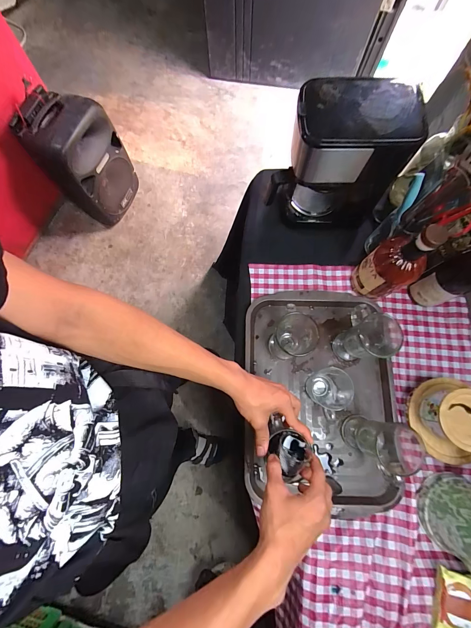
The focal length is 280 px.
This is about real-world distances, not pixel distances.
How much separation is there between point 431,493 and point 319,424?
0.715 ft

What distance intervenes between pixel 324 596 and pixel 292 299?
524mm

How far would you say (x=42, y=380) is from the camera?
232 millimetres

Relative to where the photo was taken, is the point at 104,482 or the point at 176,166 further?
the point at 176,166

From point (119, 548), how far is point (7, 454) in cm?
23.1

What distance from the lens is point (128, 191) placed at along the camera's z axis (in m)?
1.32

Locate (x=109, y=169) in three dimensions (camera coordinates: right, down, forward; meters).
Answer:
(-0.529, -0.606, 1.153)

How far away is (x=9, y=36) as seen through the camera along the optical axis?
2.711ft

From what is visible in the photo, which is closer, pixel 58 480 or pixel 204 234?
pixel 58 480

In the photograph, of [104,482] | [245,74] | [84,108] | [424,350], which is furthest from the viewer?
[245,74]

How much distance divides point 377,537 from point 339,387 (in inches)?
10.29

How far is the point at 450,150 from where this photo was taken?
520mm

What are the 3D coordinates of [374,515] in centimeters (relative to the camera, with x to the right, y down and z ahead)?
(25.7, 37.3, 50.9)

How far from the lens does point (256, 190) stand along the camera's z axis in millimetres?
694

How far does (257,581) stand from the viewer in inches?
10.93

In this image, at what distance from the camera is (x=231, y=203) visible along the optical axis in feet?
4.73

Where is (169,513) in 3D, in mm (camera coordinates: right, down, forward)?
(-268, 811, 1120)

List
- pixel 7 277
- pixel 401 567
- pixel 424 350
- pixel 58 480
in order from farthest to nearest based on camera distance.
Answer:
pixel 424 350
pixel 401 567
pixel 58 480
pixel 7 277

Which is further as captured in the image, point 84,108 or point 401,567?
point 84,108

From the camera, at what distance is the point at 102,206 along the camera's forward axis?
1195 millimetres

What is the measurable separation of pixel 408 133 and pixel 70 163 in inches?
41.85

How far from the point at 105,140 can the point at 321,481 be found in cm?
130.0

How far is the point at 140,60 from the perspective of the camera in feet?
4.76
